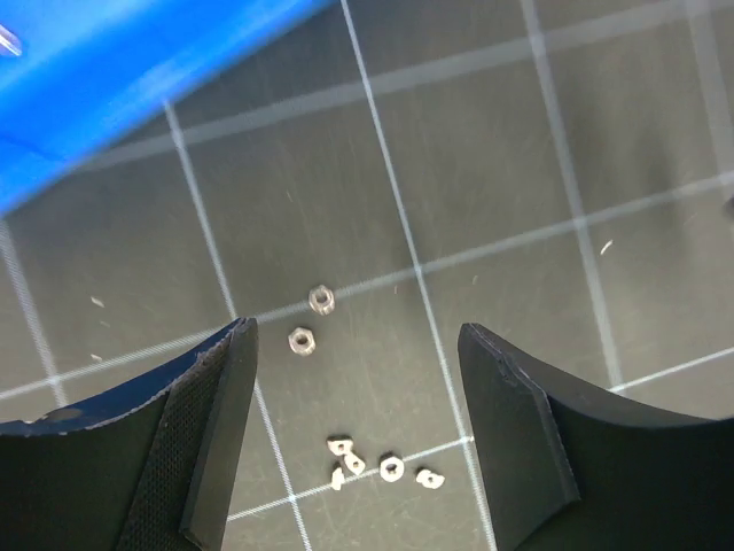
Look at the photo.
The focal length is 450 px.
### Tell me how far the end effector's fingertips are from the bright blue rectangular plastic tray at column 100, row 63.
approx 15.4 cm

### Tell me how far the end effector's fingertips are from the small silver nut at column 322, row 301.
approx 11.3 cm

